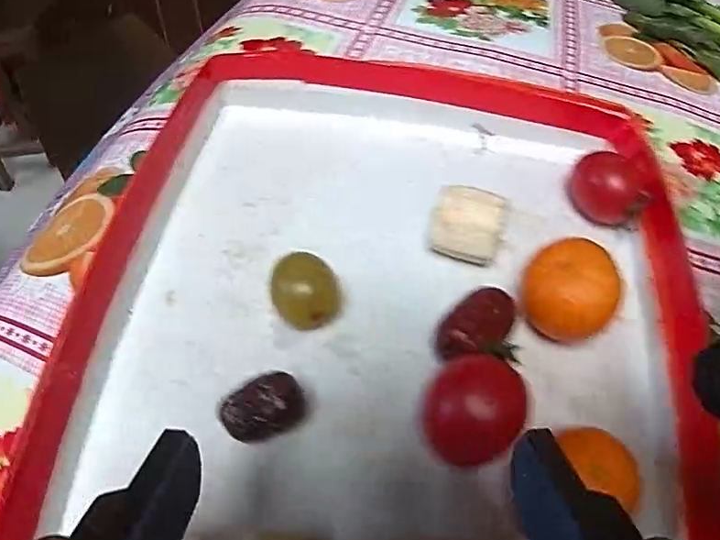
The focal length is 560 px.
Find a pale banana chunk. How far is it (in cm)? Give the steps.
Location: (467, 224)
Opposite edges: (431, 213), (504, 236)
Size in the image = sqrt((504 - 431)**2 + (236 - 213)**2) = 77 px
True size ~ 2.7 cm
Depth = focal length * true size / size in the image = 560 * 2.7 / 77 = 19.6 cm
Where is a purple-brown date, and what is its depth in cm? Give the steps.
Location: (263, 404)
Opposite edges: (225, 427), (303, 389)
Size in the image = sqrt((303 - 225)**2 + (427 - 389)**2) = 87 px
True size ~ 2.6 cm
Depth = focal length * true size / size in the image = 560 * 2.6 / 87 = 16.7 cm
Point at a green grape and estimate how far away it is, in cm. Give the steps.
Location: (304, 288)
Opposite edges: (284, 255), (324, 324)
Size in the image = sqrt((324 - 284)**2 + (324 - 255)**2) = 80 px
True size ~ 2.6 cm
Depth = focal length * true size / size in the image = 560 * 2.6 / 80 = 18.2 cm
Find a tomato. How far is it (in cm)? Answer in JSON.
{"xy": [606, 189], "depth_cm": 20.4}
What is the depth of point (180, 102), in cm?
21.6
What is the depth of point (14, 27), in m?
0.973
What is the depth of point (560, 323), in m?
0.172
